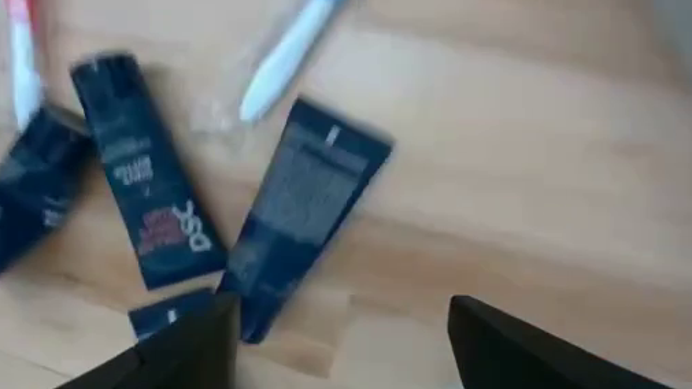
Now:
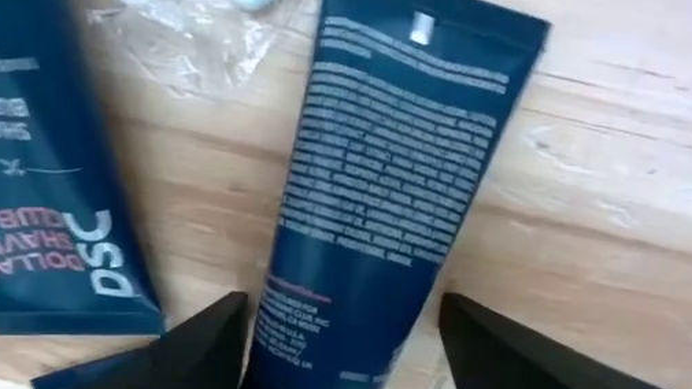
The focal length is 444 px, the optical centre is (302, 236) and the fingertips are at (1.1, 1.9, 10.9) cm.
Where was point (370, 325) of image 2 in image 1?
[287, 265]
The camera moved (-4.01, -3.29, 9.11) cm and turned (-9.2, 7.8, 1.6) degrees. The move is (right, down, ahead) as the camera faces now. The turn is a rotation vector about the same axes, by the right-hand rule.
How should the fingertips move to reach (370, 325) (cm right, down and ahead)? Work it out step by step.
In image 1: (287, 265)
Lens distortion: small
Without the rotation = (287, 265) rotated by (9.2, -7.8, -1.6) degrees = (225, 195)
Shift in x = 225 - 370 = -145 px
Pixels from centre = 225 - 302 = -77 px
Depth = (focal length × move right - pixels from centre × move ahead) / shift = (444 × (-4.01) - (-77) × 9.11) / (-145) = (-1780.44 - (-701.47)) / (-145) = -1078.97 / (-145) = 7.4 cm
Right of the camera = (x - centre x) × depth / focal length = (370 - 302) × 7.4 / 444 = 1.1 cm
Down from the camera = (y - centre y) × depth / focal length = (325 - 236) × 7.4 / 444 = 1.5 cm
Offset = (right, down, depth) - fingertips = (1.1, 1.5, 7.4) - (1.1, 1.9, 10.9) = (0.0, -0.4, -3.5) cm
Would closing now pinch that exact spot? maybe
